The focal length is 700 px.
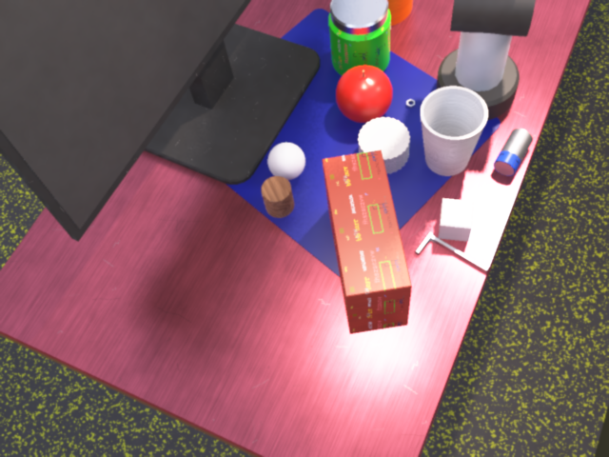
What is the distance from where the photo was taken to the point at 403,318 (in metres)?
0.695

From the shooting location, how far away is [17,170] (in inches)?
22.88

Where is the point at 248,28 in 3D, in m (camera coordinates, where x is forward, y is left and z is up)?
(0.920, 0.074, 0.265)

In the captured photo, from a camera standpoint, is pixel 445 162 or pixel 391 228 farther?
pixel 445 162

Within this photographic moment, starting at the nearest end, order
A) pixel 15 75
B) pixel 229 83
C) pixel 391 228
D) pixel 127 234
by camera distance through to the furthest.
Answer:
pixel 15 75 < pixel 391 228 < pixel 127 234 < pixel 229 83

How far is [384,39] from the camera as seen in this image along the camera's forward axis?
2.693ft

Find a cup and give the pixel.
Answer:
[451, 121]

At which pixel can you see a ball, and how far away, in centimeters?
(286, 161), 77.7 centimeters

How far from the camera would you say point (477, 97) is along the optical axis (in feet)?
2.418

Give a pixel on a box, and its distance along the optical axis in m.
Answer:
(367, 242), 0.651 m

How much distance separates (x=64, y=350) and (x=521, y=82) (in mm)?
615

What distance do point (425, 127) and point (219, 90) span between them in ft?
0.900

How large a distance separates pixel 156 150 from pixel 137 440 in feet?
3.087

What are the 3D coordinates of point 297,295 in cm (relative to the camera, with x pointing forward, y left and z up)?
(74.4, 0.8, -7.2)

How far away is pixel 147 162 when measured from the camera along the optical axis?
0.845 metres

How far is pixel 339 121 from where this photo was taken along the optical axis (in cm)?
84.5

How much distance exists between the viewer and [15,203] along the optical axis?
1.897 meters

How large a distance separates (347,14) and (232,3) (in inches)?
5.18

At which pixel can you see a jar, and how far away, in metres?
(360, 33), 0.797 metres

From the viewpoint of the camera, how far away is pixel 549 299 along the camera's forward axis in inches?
64.07

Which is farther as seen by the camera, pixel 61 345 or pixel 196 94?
pixel 196 94
